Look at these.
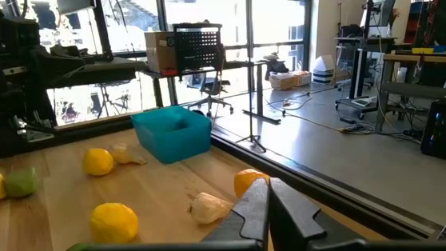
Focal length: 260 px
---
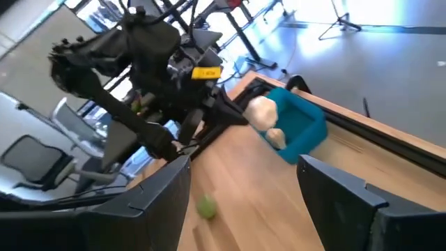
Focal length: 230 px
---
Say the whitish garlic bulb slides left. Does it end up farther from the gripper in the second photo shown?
no
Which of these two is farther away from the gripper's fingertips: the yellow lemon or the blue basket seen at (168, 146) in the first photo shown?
the blue basket
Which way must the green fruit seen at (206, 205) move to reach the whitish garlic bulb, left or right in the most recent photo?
right
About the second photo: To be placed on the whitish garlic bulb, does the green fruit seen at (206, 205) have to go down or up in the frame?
up
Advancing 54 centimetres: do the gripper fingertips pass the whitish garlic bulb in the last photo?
yes
